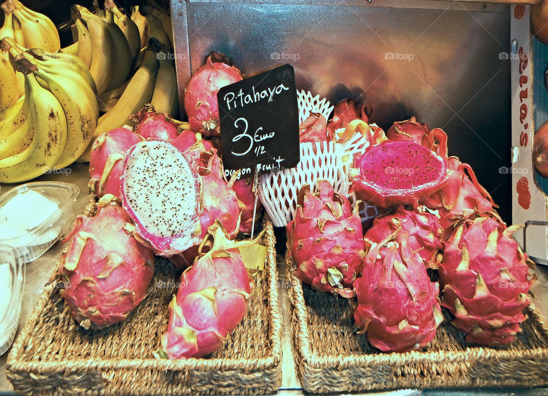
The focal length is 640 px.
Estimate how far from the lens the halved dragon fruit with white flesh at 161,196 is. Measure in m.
0.667
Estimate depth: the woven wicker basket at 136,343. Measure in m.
0.665
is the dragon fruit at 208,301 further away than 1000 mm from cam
No.
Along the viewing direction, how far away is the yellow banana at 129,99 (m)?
0.949
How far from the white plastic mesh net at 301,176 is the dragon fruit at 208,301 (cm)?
21.0
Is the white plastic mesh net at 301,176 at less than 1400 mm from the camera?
Yes.
